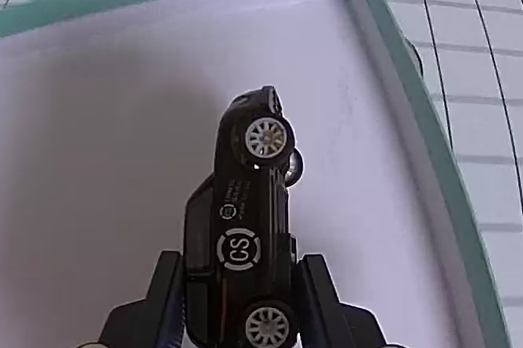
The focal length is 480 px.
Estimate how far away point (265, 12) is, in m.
0.222
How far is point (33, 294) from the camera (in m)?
0.170
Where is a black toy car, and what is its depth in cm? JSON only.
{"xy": [237, 243], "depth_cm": 10.4}
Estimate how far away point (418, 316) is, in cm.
15.0
